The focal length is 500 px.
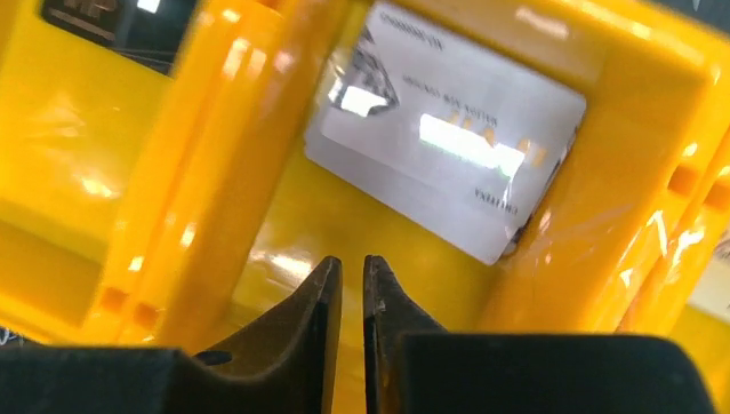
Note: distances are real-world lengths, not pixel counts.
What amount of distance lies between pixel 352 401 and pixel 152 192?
0.118m

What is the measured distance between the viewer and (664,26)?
4.58 inches

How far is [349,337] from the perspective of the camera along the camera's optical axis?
0.208 meters

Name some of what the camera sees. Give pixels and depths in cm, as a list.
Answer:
- glossy yellow-orange tray (234, 148): 12.9 cm

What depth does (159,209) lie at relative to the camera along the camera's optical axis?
0.428ft

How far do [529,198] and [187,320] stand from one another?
128 mm

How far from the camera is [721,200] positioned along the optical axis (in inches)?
4.80

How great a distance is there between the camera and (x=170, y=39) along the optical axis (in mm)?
191

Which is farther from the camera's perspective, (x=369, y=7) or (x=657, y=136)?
(x=369, y=7)

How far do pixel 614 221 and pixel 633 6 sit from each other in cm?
5.7

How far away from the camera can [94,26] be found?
19.2cm

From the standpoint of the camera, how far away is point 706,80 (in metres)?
0.118

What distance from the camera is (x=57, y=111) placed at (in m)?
0.200

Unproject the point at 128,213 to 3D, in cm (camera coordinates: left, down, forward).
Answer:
(6.2, 0.2, 13.1)

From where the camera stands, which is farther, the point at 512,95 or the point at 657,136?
the point at 512,95

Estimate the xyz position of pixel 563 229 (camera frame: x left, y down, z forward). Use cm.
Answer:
(-6.8, 0.8, 16.7)

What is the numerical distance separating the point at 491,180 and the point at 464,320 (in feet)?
0.199

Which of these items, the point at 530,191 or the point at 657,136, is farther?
the point at 530,191
